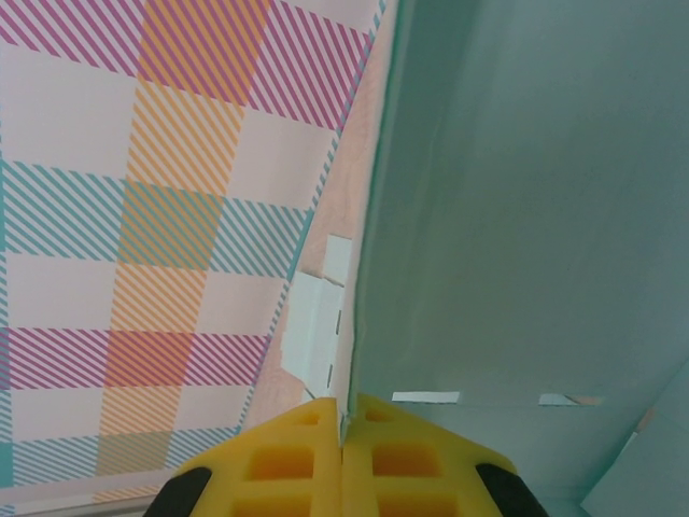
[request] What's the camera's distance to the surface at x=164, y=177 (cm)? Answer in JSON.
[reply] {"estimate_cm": 37.7}
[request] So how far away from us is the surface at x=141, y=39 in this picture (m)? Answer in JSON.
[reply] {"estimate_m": 0.315}
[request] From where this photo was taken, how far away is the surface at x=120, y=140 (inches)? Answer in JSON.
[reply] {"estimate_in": 13.7}
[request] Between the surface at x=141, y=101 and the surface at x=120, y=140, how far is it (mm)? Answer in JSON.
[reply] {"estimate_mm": 38}
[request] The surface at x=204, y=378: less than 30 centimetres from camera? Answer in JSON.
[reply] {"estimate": false}
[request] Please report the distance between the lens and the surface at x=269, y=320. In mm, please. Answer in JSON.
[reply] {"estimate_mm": 510}
